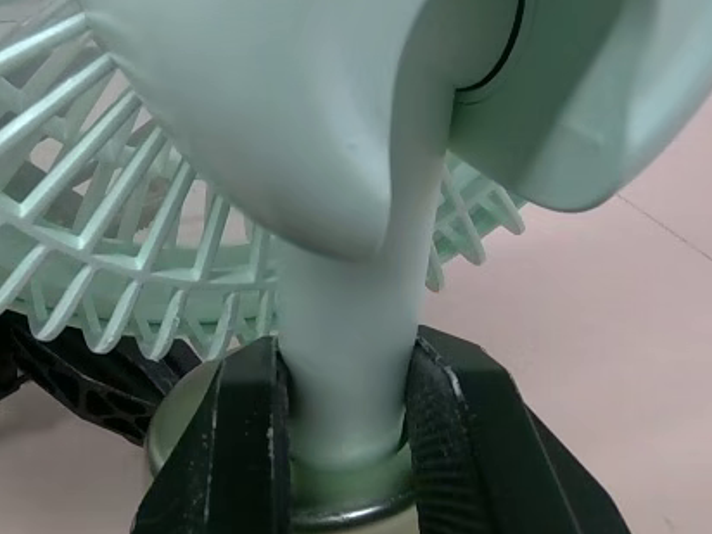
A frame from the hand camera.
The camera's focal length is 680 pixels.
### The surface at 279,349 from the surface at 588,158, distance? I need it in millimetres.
About 43 millimetres, straight-line.

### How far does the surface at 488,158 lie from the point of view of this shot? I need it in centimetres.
7.1 centimetres or so.

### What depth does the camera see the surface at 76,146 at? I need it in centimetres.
Maybe 7.7 centimetres.

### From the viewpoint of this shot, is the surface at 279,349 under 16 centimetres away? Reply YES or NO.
YES.

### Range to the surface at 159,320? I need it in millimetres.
96 millimetres or so.

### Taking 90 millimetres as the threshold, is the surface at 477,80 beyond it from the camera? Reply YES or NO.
NO.

